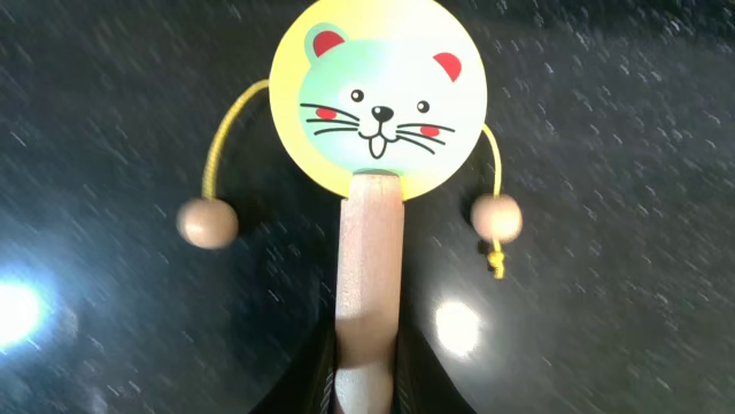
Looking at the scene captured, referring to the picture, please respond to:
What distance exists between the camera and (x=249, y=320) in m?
0.104

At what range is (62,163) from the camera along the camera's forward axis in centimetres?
9.6

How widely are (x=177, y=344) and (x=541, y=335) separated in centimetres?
10.5

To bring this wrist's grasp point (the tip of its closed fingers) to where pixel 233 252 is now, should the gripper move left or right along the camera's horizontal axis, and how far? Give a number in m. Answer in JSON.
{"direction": "left", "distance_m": 0.036}

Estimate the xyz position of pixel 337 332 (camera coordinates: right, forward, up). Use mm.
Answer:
(-7, 91, -30)

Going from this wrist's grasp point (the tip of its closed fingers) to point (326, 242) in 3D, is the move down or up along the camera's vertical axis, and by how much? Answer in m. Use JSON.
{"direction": "up", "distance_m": 0.022}

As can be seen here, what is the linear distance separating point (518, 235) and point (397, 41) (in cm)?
6.3

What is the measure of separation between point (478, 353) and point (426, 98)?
74 mm

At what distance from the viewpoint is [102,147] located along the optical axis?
3.82 inches

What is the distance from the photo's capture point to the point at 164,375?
0.103 metres

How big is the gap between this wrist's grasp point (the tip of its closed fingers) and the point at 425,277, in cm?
2.1

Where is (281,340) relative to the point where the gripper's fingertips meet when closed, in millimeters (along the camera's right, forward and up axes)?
(-24, 6, -6)

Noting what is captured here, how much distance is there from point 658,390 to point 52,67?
196 millimetres

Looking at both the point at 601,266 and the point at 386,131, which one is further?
the point at 601,266

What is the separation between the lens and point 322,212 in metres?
0.103

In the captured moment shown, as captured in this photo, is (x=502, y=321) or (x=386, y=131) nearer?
(x=386, y=131)

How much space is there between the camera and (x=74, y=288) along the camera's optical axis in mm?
99

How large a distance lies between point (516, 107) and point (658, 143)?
45 mm

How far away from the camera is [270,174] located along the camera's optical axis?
10.1 centimetres

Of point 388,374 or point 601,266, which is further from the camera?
point 601,266

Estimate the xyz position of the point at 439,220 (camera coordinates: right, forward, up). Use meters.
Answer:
(0.021, 0.105, -0.003)

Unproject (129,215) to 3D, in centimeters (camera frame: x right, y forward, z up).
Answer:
(-6.3, 9.9, -0.1)

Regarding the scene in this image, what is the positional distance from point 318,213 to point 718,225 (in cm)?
12.2

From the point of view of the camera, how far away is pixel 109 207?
9.9 centimetres

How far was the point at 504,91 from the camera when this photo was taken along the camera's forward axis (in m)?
0.104
